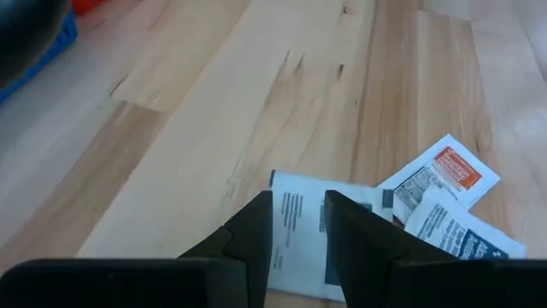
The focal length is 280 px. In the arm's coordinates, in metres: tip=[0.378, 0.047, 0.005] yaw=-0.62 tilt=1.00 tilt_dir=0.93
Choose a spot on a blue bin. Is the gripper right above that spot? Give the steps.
Blue bin: at (65, 38)
Where the gripper would land: (297, 219)
Gap right in the image ~ -0.137 m
Gap up in the image ~ 0.106 m
Image right, in the arm's axes = (cos(yaw), sin(yaw)) = (cos(-0.62), sin(-0.62)) = (0.814, -0.581)
Image up, in the arm's axes = (-sin(yaw), cos(yaw)) = (0.581, 0.814)
Move = gap right * image right + gap up * image up = -0.137 * (0.814, -0.581) + 0.106 * (0.581, 0.814) = (-0.050, 0.166) m
Goal = tip + move = (0.378, 0.047) + (-0.050, 0.166) = (0.328, 0.213) m
Length of the move = sqrt((-0.050)**2 + 0.166**2) = 0.173 m
Lined up (within 0.02 m)? 0.173 >= 0.02, so no
